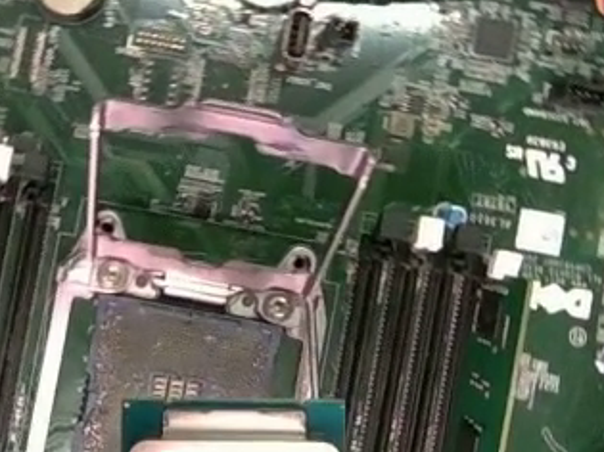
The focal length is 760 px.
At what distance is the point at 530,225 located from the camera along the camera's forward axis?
0.230 meters

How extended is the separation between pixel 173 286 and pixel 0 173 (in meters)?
0.055

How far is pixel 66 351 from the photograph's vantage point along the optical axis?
0.680 feet

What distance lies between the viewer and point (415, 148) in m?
0.225

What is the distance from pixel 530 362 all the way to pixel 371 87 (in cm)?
9.2

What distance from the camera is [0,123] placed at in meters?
0.205

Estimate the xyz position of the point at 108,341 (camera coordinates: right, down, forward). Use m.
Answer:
(-0.054, 0.032, 0.207)

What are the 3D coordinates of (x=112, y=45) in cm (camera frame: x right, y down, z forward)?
(-5.4, -5.2, 21.0)

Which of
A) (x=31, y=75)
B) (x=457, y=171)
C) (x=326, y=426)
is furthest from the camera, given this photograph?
(x=457, y=171)

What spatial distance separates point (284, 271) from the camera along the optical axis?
0.711 ft

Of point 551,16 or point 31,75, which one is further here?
point 551,16

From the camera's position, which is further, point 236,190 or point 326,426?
point 236,190

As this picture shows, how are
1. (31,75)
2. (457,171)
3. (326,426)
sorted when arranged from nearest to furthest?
(326,426) < (31,75) < (457,171)

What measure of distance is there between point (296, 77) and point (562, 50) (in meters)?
0.079

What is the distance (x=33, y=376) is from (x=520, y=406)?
13.9 cm

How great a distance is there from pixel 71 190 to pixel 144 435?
0.084 meters

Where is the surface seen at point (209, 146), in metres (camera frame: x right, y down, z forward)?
(-0.026, -0.022, 0.210)

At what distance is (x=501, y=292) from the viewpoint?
208 millimetres

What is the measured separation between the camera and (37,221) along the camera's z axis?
0.662ft

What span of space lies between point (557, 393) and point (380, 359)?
0.174ft

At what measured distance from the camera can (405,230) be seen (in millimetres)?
208

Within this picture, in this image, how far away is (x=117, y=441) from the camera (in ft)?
0.680
